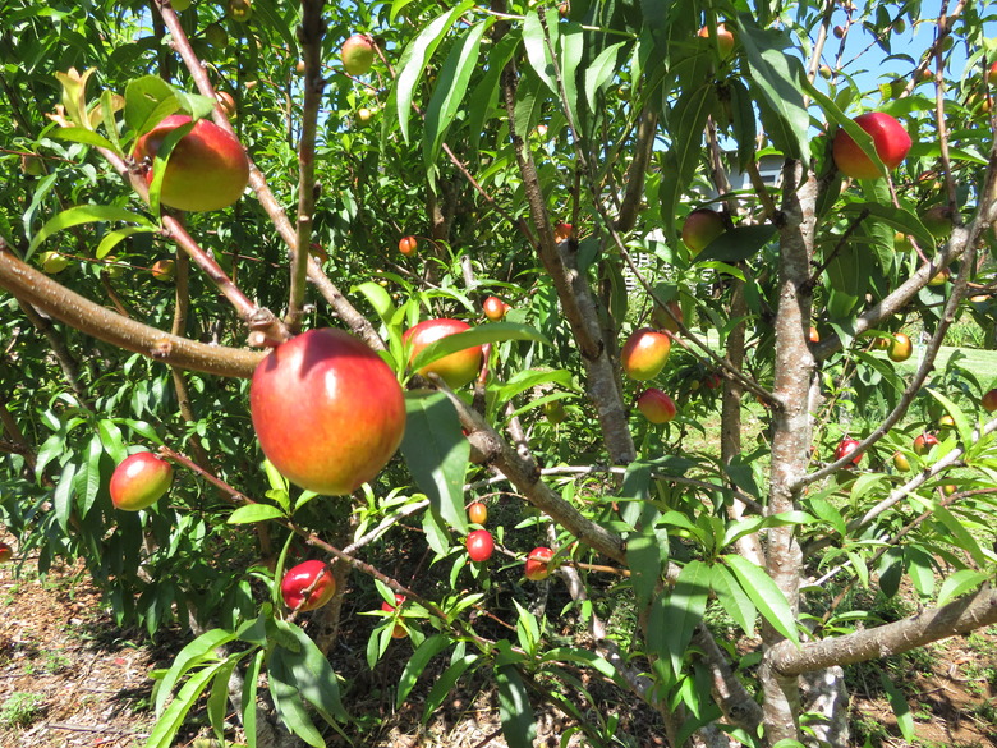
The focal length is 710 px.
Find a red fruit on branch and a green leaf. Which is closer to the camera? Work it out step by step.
Red fruit on branch: at (326, 411), depth ≈ 29.2 cm
Green leaf: at (450, 91), depth ≈ 43.6 cm
Comparison: 29.2 < 43.6
Answer: red fruit on branch
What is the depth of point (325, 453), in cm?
30.0
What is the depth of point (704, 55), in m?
0.49
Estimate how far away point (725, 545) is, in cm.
50.9
